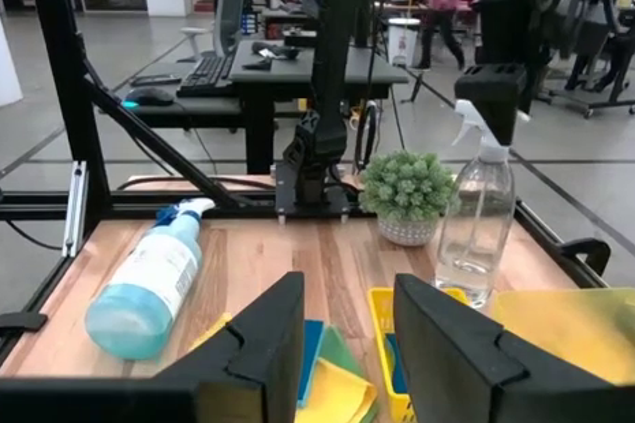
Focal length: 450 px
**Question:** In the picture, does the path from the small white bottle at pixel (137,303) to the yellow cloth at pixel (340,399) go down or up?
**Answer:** down

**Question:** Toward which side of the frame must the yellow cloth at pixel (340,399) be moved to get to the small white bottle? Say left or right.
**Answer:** left

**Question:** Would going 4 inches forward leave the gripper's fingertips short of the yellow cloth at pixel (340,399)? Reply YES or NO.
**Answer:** YES

